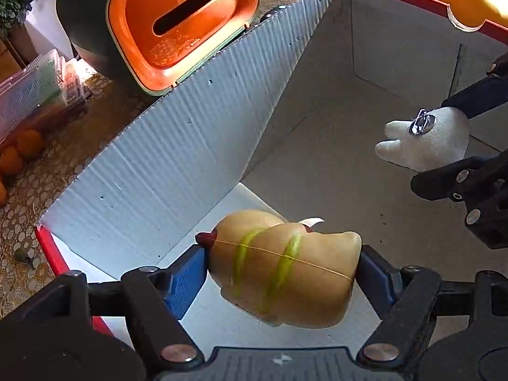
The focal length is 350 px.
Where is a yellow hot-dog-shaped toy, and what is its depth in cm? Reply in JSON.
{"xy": [285, 272], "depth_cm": 12.4}
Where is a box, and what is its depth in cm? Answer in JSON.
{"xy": [278, 125], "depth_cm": 27.3}
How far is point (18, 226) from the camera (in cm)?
29.0
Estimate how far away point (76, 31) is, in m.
0.290
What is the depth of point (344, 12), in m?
0.260
